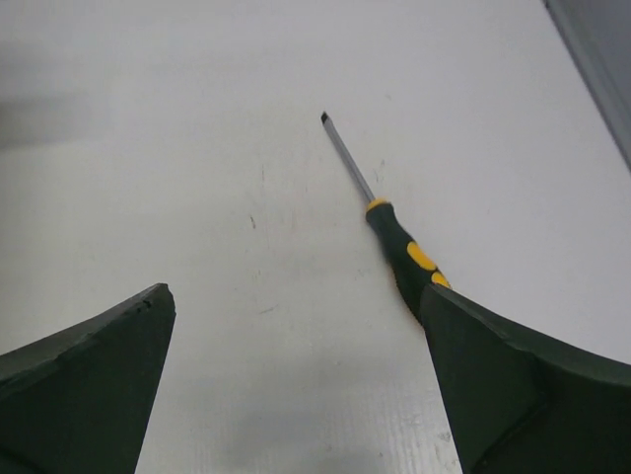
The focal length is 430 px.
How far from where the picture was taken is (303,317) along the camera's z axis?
28.0 cm

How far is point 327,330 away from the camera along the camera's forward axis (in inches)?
10.88

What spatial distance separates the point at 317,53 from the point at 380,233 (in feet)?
0.63

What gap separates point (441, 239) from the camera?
0.30 metres

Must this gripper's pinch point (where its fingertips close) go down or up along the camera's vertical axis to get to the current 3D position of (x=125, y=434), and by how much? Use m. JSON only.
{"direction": "down", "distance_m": 0.033}

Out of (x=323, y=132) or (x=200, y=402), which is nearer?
(x=200, y=402)

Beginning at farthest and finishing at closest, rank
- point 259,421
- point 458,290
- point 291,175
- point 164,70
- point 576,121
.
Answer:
point 164,70 → point 576,121 → point 291,175 → point 458,290 → point 259,421

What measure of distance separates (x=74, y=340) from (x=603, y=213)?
1.141 ft

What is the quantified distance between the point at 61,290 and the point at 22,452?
25.1 cm

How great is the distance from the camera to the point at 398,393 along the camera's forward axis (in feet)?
0.85

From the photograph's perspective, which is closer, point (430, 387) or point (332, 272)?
point (430, 387)

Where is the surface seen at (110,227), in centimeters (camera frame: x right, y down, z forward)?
(-14.9, -0.7, 30.8)

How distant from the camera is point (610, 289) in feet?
0.95

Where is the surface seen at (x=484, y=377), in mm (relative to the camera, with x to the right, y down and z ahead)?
(40, 33, 101)

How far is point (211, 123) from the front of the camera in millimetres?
350

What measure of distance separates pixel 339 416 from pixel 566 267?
0.18 meters

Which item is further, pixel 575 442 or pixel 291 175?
pixel 291 175

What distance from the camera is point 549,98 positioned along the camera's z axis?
0.36 m

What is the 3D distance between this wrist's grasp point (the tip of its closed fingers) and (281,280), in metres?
0.14

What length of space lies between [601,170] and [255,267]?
10.77 inches

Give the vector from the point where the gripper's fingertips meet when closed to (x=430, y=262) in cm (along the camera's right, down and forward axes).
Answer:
(7.7, -0.2, 12.1)

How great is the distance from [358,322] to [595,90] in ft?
0.97

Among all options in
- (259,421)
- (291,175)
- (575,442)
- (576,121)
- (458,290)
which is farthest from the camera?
(576,121)

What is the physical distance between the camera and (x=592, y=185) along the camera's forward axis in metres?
0.33

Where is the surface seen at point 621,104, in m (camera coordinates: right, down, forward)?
(0.273, -0.118, 0.386)

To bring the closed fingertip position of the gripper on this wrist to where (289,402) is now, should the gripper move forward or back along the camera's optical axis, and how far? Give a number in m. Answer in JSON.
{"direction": "forward", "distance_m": 0.107}

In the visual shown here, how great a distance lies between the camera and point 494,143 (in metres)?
0.34
